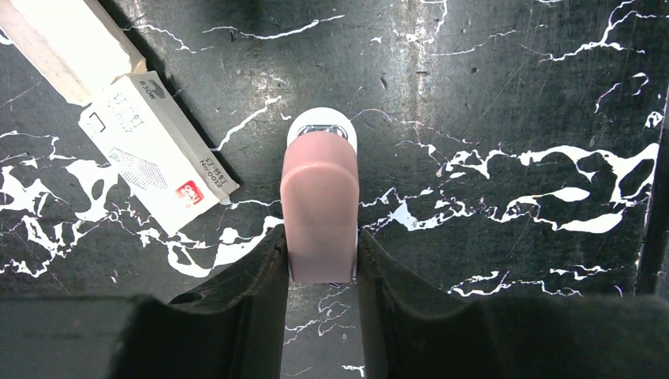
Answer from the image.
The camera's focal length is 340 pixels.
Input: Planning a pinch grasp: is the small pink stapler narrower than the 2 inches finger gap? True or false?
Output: True
